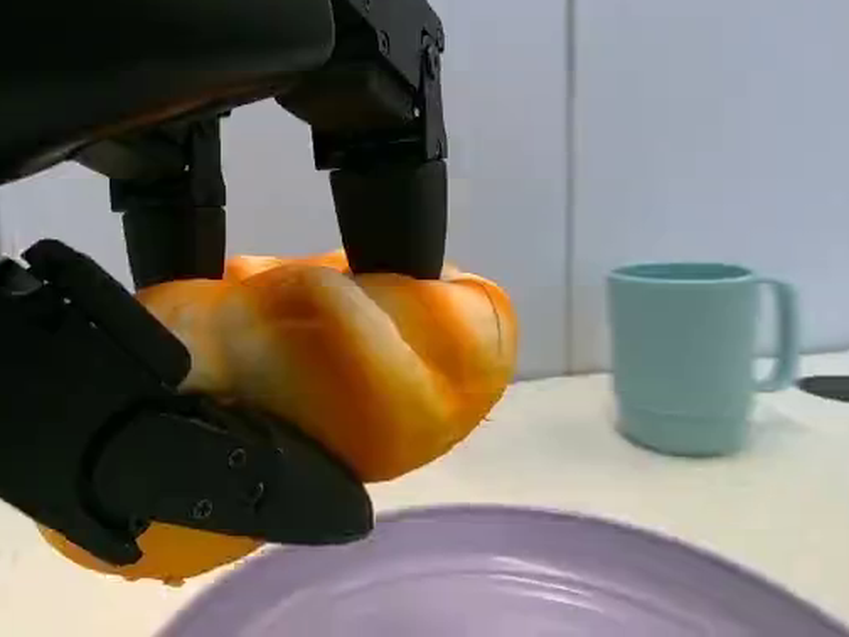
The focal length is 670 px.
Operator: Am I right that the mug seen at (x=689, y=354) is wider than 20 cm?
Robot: No.
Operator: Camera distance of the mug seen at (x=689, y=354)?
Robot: Looks like 0.319 m.
